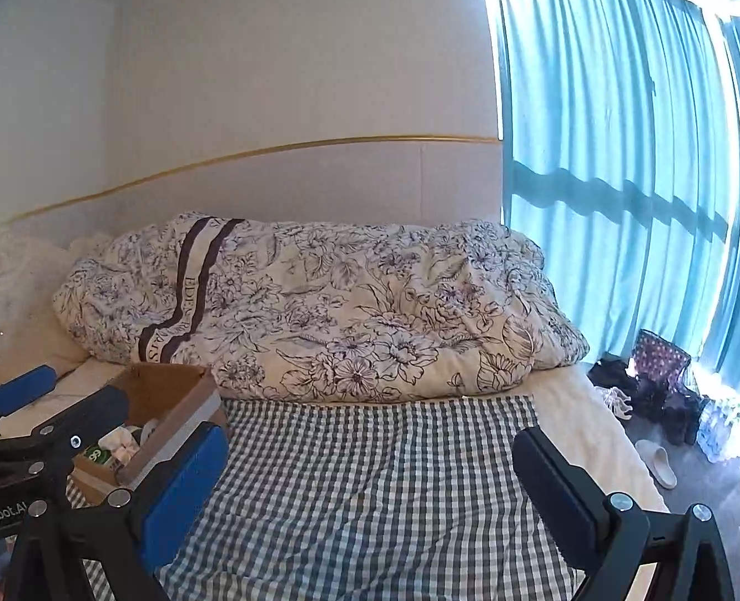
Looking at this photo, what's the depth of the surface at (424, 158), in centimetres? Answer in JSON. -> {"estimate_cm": 128.4}
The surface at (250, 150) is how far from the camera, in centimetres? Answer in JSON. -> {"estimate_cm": 135.2}
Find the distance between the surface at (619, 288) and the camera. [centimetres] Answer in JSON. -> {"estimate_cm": 140.1}
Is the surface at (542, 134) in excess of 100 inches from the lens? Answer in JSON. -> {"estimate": false}
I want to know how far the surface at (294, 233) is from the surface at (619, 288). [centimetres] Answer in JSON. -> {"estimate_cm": 154.5}
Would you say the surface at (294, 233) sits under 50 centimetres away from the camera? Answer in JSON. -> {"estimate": false}
